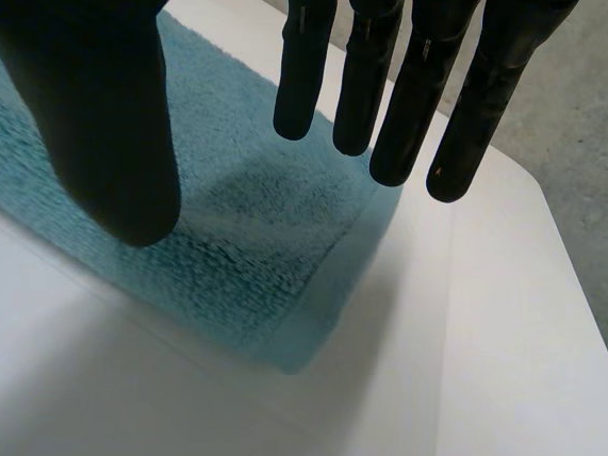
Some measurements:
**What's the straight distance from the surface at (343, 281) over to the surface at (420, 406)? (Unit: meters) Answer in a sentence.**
The distance from the surface at (343, 281) to the surface at (420, 406) is 0.059 m.

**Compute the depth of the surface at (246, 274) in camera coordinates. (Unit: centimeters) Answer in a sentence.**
The z-distance from the camera to the surface at (246, 274) is 16.2 cm.

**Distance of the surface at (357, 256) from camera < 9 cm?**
no

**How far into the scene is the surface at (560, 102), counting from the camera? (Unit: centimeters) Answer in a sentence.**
Relative to the camera, the surface at (560, 102) sits at a depth of 53.3 cm.

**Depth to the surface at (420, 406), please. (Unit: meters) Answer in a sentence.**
The surface at (420, 406) lies at roughly 0.160 m from the camera.

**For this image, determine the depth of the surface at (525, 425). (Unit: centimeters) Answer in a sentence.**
The distance from the camera to the surface at (525, 425) is 18.3 cm.

